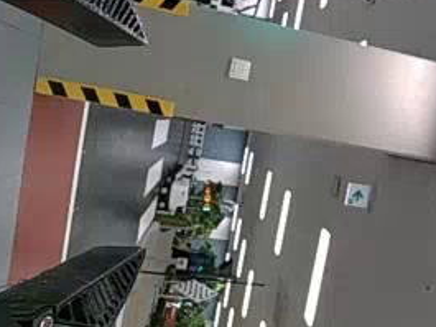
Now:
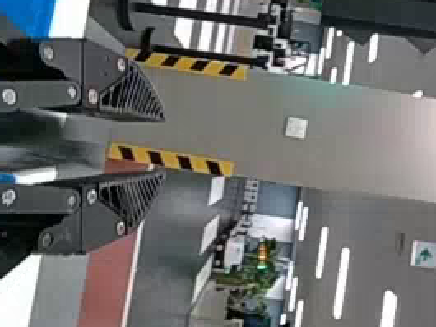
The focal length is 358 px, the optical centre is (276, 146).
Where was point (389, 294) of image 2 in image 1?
[324, 232]
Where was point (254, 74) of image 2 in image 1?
[199, 11]
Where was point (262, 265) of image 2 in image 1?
[207, 207]
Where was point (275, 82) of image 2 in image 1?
[219, 20]
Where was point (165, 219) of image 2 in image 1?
[105, 160]
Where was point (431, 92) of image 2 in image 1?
[375, 42]
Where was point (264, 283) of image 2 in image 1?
[208, 224]
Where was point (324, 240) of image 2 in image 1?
[268, 184]
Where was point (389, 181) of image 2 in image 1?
[327, 126]
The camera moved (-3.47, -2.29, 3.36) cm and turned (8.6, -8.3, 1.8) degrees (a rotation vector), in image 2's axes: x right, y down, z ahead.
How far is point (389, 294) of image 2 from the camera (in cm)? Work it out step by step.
Match in image 1: (324, 232)
Lens distortion: small
With the camera's turn undone = (324, 232) rotated by (-8.6, 8.3, -1.8) degrees = (386, 293)
Shift in x = 386 − 389 = -3 px, too small to triangulate
Estimated depth ≈ 421.3 cm
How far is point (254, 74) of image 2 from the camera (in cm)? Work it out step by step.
Match in image 1: (199, 11)
Lens distortion: small
With the camera's turn undone = (199, 11) rotated by (-8.6, 8.3, -1.8) degrees = (251, 73)
Shift in x = 251 − 254 = -3 px, too small to triangulate
Estimated depth ≈ 230.7 cm
